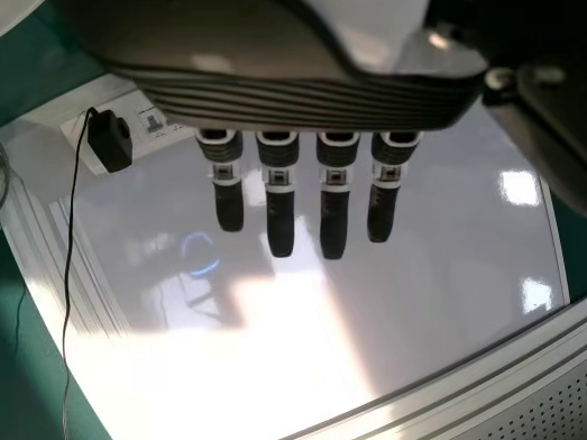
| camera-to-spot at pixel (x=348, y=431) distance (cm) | 54.7 |
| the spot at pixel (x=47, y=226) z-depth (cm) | 48.4 |
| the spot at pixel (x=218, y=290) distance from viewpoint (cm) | 50.7 |
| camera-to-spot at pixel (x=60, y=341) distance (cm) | 51.3 |
